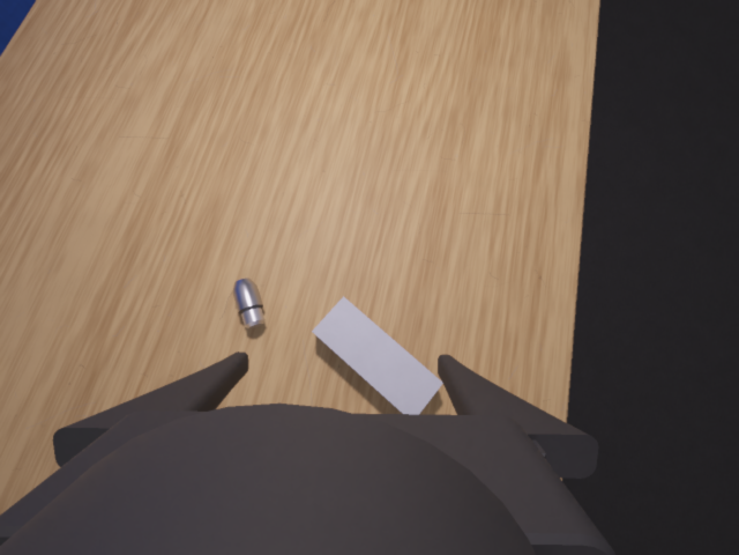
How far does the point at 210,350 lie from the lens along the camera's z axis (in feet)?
0.916

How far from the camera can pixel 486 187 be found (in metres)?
0.324

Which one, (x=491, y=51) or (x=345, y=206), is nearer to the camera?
(x=345, y=206)

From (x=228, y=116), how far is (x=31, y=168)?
0.577ft

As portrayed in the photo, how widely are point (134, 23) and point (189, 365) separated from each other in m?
0.350

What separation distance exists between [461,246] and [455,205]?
3.9cm

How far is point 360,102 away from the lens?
34.4 cm

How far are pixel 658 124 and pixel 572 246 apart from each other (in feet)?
4.691

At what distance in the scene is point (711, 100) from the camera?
1340 millimetres

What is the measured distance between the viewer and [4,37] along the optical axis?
1.390 feet

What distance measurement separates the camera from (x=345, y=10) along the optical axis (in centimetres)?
37.3

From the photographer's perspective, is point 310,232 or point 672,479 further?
point 672,479

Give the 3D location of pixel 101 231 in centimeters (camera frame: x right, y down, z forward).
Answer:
(-22.7, -3.9, 30.2)

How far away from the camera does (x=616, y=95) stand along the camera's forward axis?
1.333 m

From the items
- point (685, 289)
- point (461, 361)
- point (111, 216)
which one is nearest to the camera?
point (461, 361)

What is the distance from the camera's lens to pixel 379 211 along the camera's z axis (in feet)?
1.032

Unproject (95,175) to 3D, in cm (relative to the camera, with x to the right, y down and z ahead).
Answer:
(-24.3, -9.0, 31.6)
